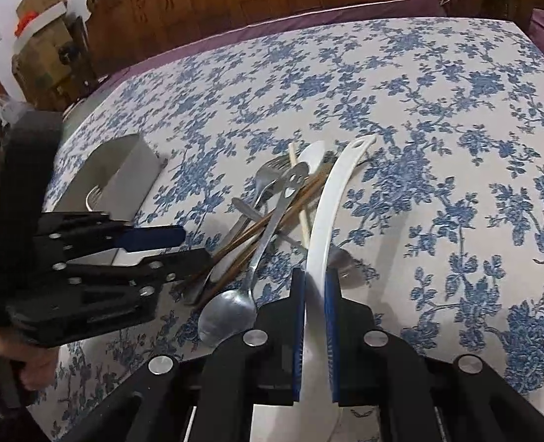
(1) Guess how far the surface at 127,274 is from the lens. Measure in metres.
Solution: ~0.160 metres
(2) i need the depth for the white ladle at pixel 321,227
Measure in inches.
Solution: ~5.3 inches
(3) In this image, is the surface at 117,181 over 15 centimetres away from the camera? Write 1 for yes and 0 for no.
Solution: 1
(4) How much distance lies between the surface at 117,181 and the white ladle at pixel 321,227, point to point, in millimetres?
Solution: ~277 millimetres
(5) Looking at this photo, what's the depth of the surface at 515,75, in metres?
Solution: ~0.268 metres
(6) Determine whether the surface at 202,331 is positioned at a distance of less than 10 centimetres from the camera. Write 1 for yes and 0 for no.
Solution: 0
